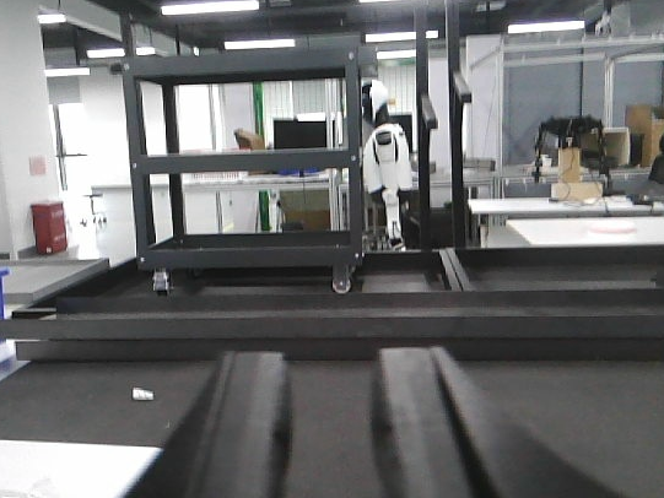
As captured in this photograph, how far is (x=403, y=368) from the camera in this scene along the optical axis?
9.9 cm

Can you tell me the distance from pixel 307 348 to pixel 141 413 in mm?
292

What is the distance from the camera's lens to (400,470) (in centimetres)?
7.9

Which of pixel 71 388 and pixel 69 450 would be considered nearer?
pixel 69 450

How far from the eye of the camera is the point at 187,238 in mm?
1974

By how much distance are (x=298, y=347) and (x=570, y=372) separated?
0.439m

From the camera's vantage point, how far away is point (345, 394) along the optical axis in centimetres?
93.5

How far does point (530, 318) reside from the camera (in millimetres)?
1014

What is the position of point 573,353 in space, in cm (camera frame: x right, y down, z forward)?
(39.6, 17.2, 102.4)

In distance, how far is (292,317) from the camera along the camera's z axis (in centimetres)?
104.8

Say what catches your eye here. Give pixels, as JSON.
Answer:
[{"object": "cart", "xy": [248, 171]}]

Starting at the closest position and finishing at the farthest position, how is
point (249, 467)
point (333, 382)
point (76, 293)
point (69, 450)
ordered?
point (249, 467), point (69, 450), point (333, 382), point (76, 293)

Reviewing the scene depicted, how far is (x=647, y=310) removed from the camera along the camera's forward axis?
112.3cm

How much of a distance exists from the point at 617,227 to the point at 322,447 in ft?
6.183

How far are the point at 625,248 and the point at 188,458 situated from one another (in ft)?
5.419

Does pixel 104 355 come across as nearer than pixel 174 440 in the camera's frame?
No

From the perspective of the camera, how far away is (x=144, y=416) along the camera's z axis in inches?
34.95

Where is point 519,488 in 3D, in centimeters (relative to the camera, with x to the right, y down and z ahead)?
(2.2, 2.8, 7.2)
